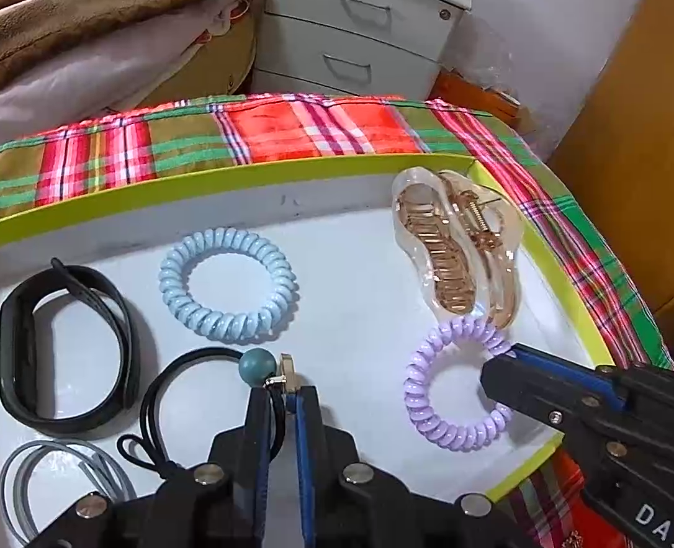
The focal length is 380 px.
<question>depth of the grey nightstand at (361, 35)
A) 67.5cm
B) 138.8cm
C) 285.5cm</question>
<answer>A) 67.5cm</answer>
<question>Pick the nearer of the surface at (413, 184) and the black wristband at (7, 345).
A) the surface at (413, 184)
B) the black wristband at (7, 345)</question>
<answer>B) the black wristband at (7, 345)</answer>
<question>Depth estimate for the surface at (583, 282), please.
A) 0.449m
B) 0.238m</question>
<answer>B) 0.238m</answer>
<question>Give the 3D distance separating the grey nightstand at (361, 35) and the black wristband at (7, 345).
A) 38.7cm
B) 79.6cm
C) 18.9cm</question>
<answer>B) 79.6cm</answer>
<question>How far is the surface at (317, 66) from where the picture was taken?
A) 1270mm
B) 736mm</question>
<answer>B) 736mm</answer>
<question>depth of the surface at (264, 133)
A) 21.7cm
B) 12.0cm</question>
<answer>A) 21.7cm</answer>
